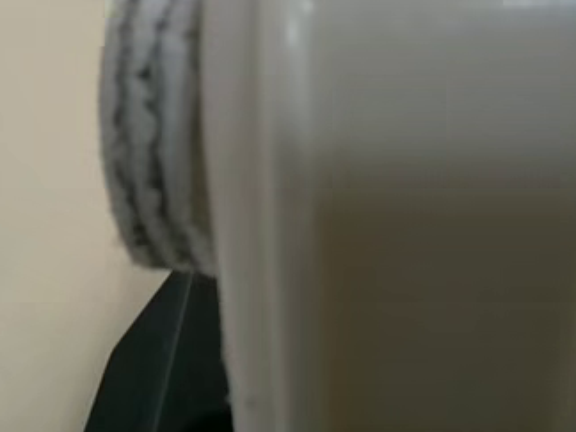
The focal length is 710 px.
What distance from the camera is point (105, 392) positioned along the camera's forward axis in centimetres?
6.8

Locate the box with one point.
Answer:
(511, 196)

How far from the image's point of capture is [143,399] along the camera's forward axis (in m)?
0.065

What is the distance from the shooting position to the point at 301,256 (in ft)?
0.179

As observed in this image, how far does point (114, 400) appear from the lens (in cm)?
6.6

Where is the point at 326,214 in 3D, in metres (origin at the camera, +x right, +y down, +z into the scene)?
(0.003, 0.000, 0.053)

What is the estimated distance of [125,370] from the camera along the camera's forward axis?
0.226 ft

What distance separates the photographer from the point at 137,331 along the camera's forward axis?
7.4 cm

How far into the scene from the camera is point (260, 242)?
0.055 m

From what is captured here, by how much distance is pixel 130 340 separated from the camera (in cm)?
7.3
